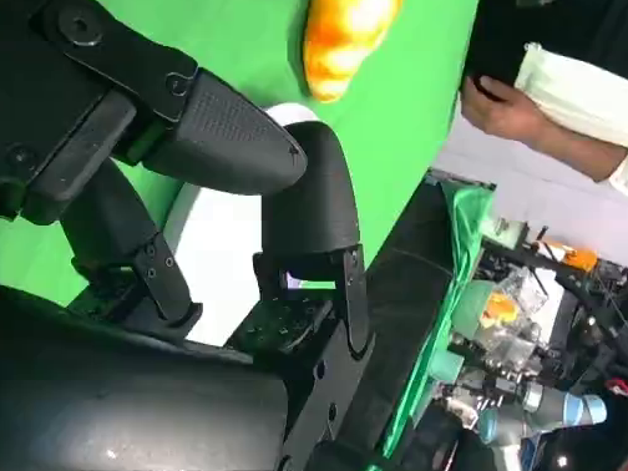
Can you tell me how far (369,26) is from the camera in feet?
0.927

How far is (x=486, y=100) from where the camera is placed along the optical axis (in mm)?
752

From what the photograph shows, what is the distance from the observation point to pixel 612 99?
2.357 ft

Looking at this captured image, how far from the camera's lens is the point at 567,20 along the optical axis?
704 mm

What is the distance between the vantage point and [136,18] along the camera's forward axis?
0.600ft

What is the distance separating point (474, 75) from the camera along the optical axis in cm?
77.3

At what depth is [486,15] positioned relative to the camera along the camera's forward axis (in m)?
0.730
